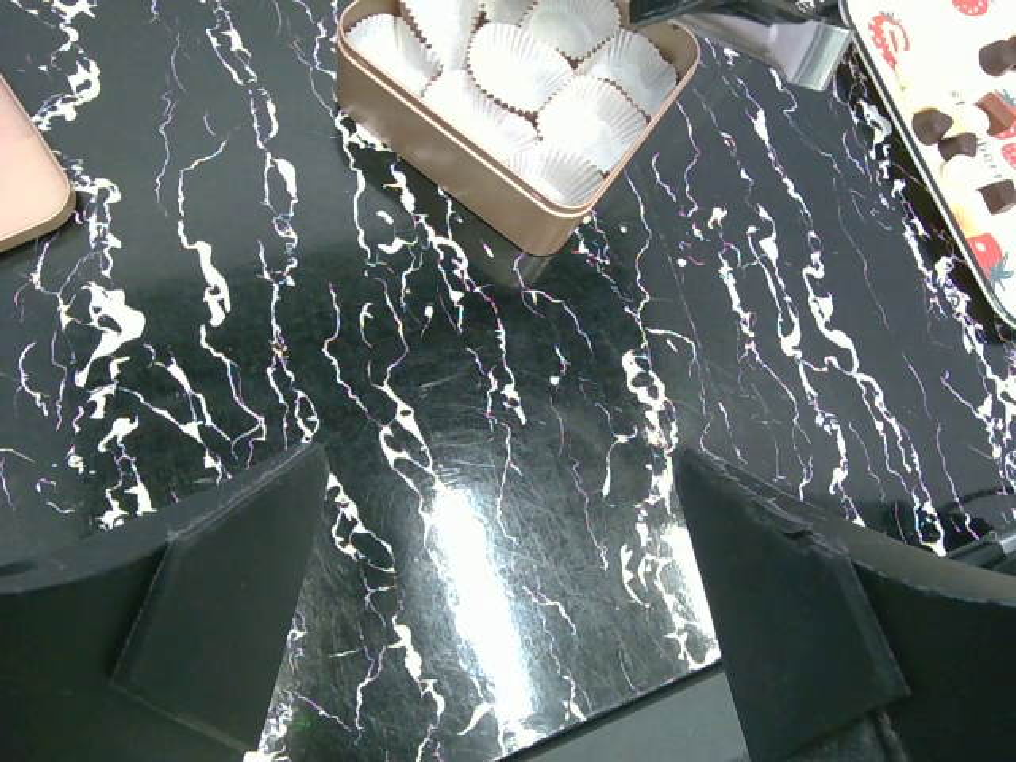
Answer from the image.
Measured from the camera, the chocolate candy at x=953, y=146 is 53.6 centimeters away.
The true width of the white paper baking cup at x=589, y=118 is 6.0 centimeters.
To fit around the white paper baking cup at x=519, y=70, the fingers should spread 6.4 centimeters.
